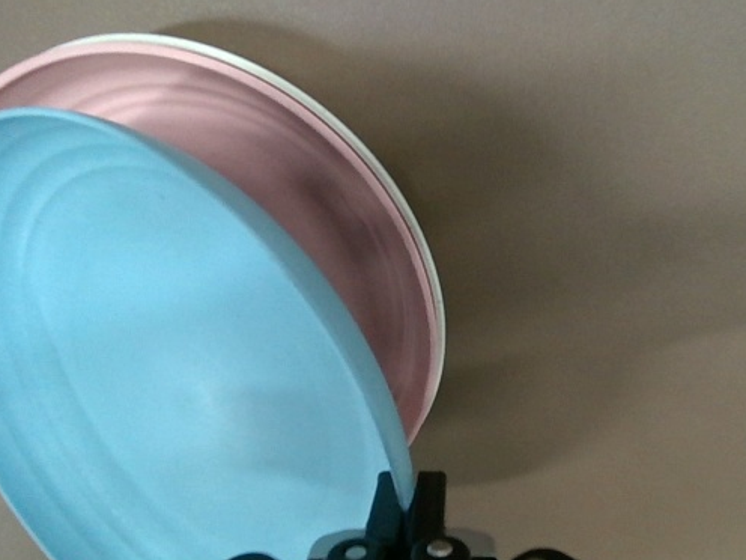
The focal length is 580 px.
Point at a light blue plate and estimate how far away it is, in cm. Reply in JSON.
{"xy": [182, 410], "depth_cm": 21.5}
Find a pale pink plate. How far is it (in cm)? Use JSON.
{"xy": [185, 94], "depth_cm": 19.1}
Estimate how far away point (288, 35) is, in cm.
19.7
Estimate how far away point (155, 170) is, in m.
0.167
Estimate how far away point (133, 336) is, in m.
0.206
